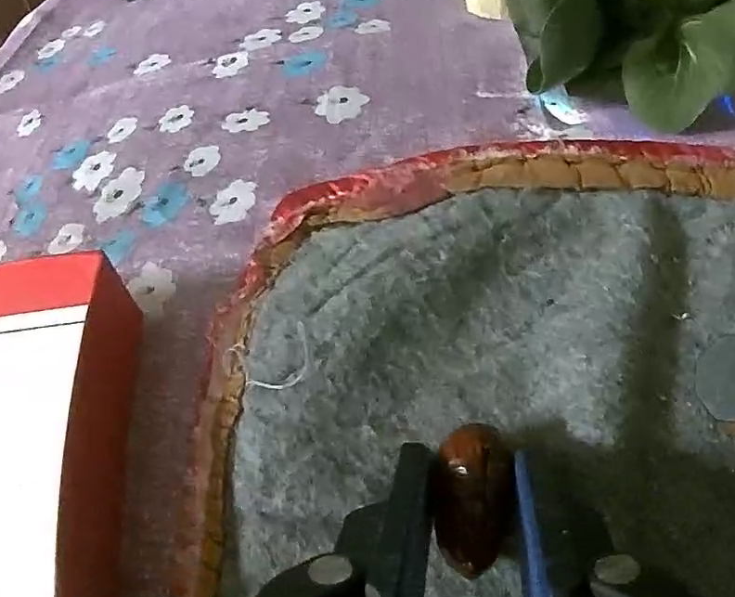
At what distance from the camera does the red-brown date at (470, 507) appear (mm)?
That's 110 millimetres.
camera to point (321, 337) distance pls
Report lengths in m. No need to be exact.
Roughly 0.15 metres from the viewpoint.
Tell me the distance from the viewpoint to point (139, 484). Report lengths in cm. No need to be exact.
The depth is 14 centimetres.
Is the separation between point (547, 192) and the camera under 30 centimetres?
yes
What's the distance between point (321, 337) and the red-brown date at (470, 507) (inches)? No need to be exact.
Best guess: 2 inches.
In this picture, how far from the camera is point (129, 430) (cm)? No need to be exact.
Close to 15 centimetres.
